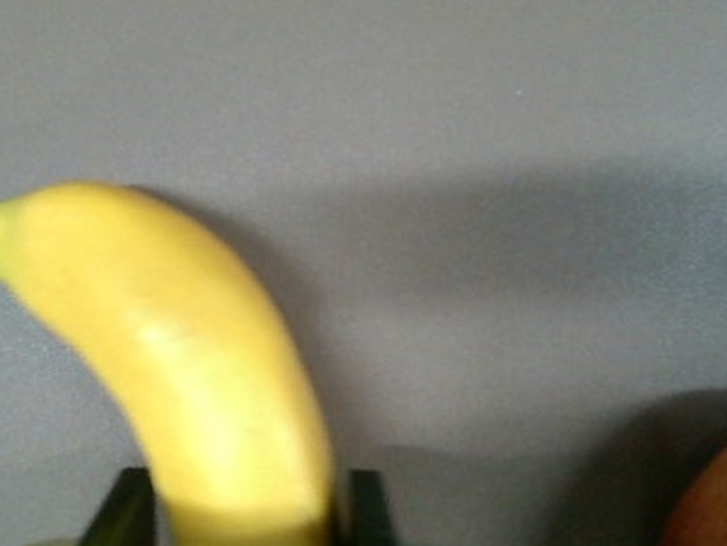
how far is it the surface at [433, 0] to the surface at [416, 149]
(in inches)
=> 1.4 in
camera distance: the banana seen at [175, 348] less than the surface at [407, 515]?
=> yes
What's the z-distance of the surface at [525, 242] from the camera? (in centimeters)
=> 17.3 cm
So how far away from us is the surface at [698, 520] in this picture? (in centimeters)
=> 14.6 cm
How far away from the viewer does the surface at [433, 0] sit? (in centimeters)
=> 17.4 cm
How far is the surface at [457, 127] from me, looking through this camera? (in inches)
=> 6.8 in
